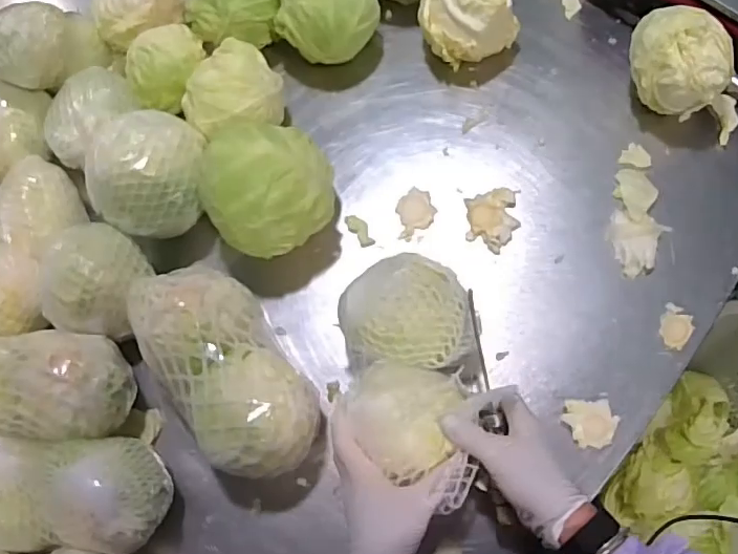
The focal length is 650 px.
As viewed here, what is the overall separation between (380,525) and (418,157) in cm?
38.6

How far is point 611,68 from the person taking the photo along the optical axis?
69.3 centimetres

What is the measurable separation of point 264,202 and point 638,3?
52.9 cm

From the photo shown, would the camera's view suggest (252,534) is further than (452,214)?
No

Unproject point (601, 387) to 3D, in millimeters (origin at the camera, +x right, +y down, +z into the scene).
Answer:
(220, 108, 582)

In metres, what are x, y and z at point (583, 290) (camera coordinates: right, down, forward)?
(0.213, 0.016, 0.617)

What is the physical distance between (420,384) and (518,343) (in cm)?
14.2

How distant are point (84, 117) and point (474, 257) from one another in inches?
17.19

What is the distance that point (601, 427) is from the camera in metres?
0.559

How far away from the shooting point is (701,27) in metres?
0.562

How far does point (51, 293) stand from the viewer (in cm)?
55.5

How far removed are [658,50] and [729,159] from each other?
6.23 inches

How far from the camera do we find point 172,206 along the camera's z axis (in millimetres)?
605

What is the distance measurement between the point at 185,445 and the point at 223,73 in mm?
375

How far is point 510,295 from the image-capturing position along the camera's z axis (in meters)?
0.626

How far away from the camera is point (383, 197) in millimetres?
670

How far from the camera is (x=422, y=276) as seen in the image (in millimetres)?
520

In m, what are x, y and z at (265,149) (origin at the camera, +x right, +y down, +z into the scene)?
(-0.092, -0.113, 0.560)

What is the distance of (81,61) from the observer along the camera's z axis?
694 millimetres
